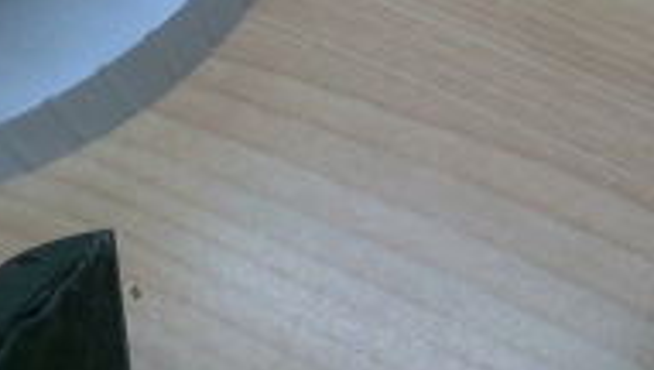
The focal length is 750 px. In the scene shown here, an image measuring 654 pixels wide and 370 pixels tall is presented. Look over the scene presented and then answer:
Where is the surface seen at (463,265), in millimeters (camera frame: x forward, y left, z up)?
(123, -23, -14)

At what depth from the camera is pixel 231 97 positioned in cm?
14.2

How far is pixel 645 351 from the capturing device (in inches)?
4.48

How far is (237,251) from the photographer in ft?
0.423

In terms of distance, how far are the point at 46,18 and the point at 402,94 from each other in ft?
0.212

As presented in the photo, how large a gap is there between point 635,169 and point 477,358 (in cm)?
4.4

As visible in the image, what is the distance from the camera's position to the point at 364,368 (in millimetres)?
118

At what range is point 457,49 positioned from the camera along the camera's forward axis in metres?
0.141

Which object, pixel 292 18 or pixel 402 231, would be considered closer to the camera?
pixel 402 231

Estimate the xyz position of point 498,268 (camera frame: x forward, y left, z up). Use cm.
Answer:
(12.2, -2.9, -1.4)

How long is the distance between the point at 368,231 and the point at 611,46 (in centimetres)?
5.9

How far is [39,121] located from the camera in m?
0.132

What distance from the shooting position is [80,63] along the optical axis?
0.132 meters

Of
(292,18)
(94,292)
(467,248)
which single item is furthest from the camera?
(292,18)

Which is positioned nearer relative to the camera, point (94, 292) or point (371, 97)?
point (94, 292)

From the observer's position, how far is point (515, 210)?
0.126 meters

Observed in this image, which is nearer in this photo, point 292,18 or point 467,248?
point 467,248

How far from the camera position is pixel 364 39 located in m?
0.144

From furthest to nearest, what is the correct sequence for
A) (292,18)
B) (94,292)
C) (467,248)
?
(292,18), (467,248), (94,292)

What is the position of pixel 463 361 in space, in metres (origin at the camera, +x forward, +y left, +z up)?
(0.117, -0.022, -0.028)

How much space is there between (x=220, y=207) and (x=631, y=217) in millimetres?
71

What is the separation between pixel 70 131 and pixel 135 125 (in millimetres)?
11

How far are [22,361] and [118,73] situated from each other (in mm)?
73
